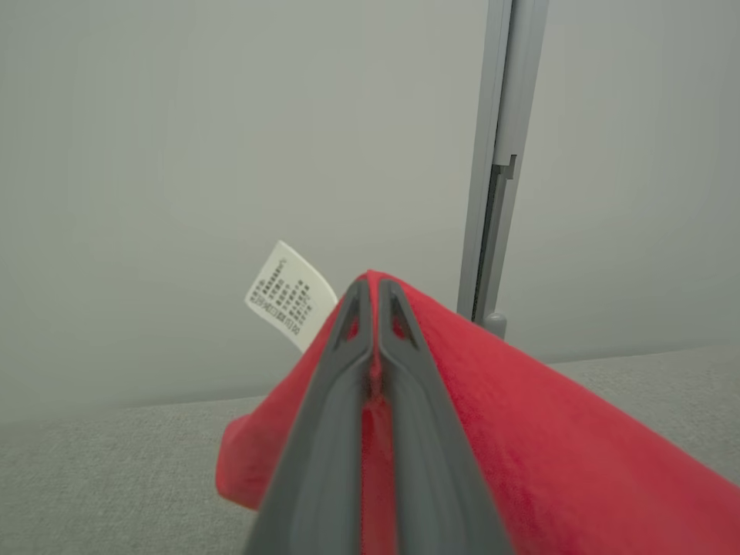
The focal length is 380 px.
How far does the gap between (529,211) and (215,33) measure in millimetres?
474

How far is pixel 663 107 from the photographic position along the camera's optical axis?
20.00 inches

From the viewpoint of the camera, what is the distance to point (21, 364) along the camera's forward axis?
1.924ft

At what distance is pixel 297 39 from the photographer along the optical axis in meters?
0.427

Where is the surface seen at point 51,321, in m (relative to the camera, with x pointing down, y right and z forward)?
(0.065, -0.465, 0.556)

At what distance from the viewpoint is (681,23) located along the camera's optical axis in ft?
1.508

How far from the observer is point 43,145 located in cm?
44.2

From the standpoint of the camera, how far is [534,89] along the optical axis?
19.03 inches

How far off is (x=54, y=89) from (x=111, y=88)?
0.201ft

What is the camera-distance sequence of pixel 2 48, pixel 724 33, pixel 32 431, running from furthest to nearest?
1. pixel 724 33
2. pixel 2 48
3. pixel 32 431

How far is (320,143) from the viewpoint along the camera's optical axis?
0.482 metres

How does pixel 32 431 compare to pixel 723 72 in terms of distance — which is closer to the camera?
pixel 32 431

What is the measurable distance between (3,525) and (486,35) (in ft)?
2.052

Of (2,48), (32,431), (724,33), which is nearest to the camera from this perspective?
(32,431)

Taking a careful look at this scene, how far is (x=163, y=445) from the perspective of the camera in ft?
0.968

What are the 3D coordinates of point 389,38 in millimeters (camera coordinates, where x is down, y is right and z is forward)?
(-284, 23, 437)

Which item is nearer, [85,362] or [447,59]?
[447,59]

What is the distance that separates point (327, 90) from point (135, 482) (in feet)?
1.410

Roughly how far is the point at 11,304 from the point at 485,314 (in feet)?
2.340

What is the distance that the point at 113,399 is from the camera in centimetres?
63.6

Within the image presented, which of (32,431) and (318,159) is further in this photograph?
(318,159)

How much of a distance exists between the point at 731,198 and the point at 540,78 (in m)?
0.411

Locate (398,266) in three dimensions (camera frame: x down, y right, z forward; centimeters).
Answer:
(-1.7, 4.3, 57.4)
